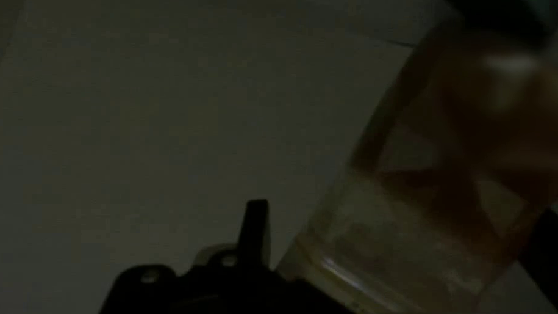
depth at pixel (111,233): 38.4 centimeters
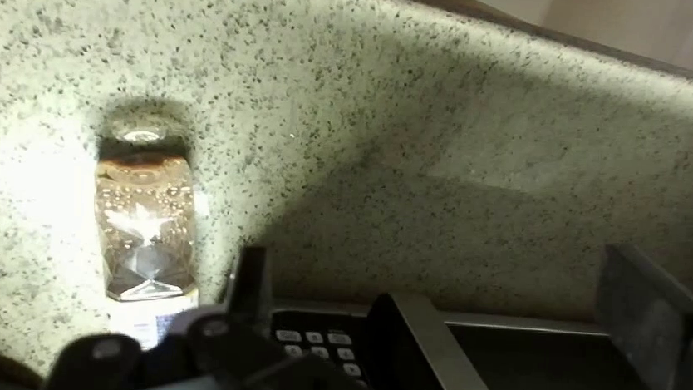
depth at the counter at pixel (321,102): 41.8 centimeters
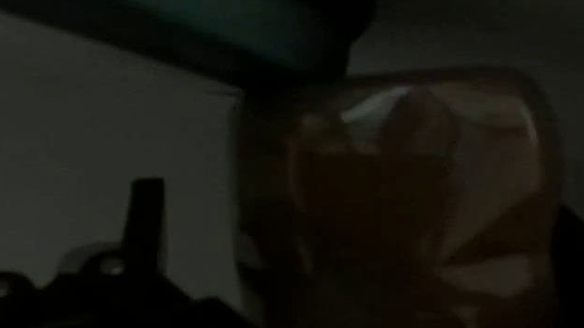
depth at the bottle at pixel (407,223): 13.2 centimeters
